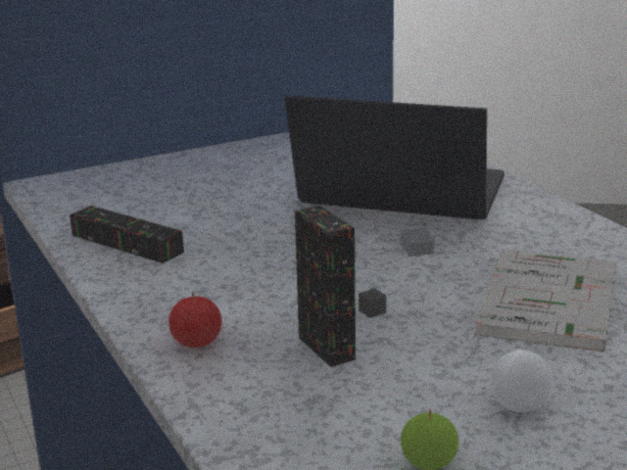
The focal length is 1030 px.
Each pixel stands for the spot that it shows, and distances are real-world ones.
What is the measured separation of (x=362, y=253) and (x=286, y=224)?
16.9 centimetres

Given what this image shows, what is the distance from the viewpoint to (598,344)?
1284 mm

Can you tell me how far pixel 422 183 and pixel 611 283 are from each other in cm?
37.7

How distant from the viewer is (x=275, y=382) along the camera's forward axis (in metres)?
1.24

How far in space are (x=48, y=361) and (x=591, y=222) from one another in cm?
110.2

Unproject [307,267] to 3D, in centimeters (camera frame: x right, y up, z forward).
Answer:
(-0.8, -4.0, 126.4)

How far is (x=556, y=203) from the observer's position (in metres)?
1.75

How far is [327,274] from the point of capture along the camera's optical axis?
3.993 ft

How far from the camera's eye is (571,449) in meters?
1.10

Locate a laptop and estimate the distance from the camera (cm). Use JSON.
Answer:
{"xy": [392, 156], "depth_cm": 165.8}

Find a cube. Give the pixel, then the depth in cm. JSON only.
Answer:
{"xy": [372, 303], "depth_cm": 137.4}

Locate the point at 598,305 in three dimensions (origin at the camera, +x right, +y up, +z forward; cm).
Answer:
(37.8, -9.3, 136.3)

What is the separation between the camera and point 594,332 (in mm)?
1295

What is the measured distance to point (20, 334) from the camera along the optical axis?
202.8cm

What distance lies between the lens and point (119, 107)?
6.414ft

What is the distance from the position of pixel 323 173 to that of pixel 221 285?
0.33 meters

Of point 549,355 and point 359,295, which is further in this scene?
point 359,295

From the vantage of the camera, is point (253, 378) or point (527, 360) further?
point (253, 378)

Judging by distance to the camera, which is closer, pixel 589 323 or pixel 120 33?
pixel 589 323
